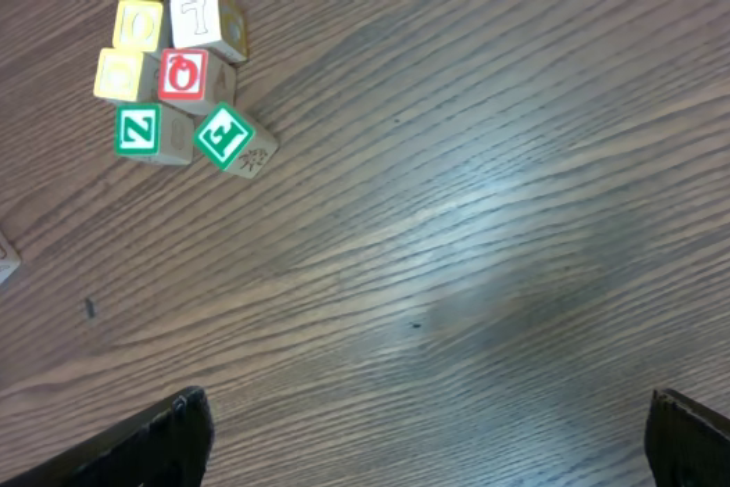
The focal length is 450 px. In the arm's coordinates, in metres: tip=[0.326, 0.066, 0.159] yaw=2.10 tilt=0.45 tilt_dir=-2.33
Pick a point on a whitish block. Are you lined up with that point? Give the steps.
Whitish block: at (206, 20)
Where the gripper would land: (466, 309)
Offset right in the picture ≈ -0.151 m
Offset up in the picture ≈ 0.167 m
Picture right, in the arm's axes = (cos(yaw), sin(yaw)) = (cos(2.10), sin(2.10)) = (-0.505, 0.863)
Picture up, in the arm's axes = (-sin(yaw), cos(yaw)) = (-0.863, -0.505)
Move = offset right · picture right + offset up · picture up = -0.151 · (-0.505, 0.863) + 0.167 · (-0.863, -0.505) = (-0.068, -0.215) m
Target = tip + move = (0.326, 0.066) + (-0.068, -0.215) = (0.258, -0.149) m
Distance to move = √((-0.068)² + (-0.215)²) = 0.225 m
Lined up (within 0.02 m)? 0.225 ≥ 0.02, so no
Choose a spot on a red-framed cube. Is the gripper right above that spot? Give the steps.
Red-framed cube: at (197, 78)
Where the gripper would land: (466, 309)
Offset right in the picture ≈ -0.155 m
Offset up in the picture ≈ 0.133 m
Picture right, in the arm's axes = (cos(yaw), sin(yaw)) = (cos(2.10), sin(2.10)) = (-0.505, 0.863)
Picture up, in the arm's axes = (-sin(yaw), cos(yaw)) = (-0.863, -0.505)
Move = offset right · picture right + offset up · picture up = -0.155 · (-0.505, 0.863) + 0.133 · (-0.863, -0.505) = (-0.037, -0.201) m
Target = tip + move = (0.326, 0.066) + (-0.037, -0.201) = (0.289, -0.135) m
Distance to move = √((-0.037)² + (-0.201)²) = 0.204 m
Lined up (within 0.02 m)? 0.204 ≥ 0.02, so no
